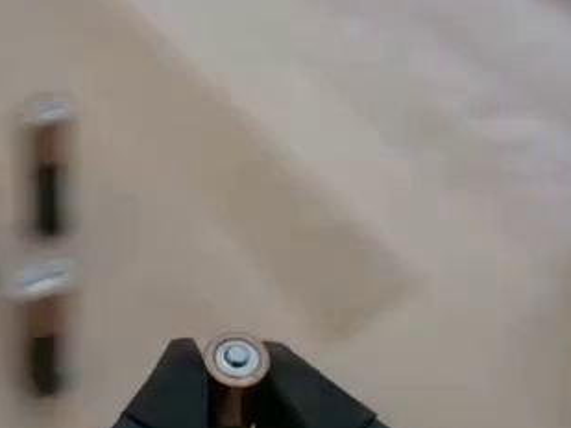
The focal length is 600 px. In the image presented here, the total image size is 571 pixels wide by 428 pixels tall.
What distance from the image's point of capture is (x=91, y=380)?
160 millimetres

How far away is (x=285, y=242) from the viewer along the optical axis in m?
0.22

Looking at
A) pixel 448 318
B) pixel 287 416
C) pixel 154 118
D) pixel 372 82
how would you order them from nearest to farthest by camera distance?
pixel 287 416
pixel 448 318
pixel 154 118
pixel 372 82

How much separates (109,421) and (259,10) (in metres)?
0.24

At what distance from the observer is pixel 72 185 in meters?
0.21

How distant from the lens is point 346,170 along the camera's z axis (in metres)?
0.25

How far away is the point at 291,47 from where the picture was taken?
308mm

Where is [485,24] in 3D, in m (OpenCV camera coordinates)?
(0.109, -0.106, 0.373)

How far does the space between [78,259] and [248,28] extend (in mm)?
171

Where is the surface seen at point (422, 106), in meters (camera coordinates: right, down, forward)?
(0.061, -0.050, 0.300)

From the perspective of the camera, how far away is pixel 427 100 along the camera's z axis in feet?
1.00

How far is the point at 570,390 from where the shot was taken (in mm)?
205

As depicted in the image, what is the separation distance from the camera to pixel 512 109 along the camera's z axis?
31.6cm

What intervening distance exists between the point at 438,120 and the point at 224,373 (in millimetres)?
229

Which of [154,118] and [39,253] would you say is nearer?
[39,253]

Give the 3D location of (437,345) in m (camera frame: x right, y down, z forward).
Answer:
(0.048, 0.043, 0.204)

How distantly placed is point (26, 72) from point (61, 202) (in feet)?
0.30

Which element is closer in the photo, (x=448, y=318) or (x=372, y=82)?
(x=448, y=318)

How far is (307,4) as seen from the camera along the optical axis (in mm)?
344

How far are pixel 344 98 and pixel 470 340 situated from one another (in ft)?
0.42

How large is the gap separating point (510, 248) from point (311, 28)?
15.3 cm

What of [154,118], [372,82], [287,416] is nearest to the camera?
[287,416]

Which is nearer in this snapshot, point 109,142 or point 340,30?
point 109,142
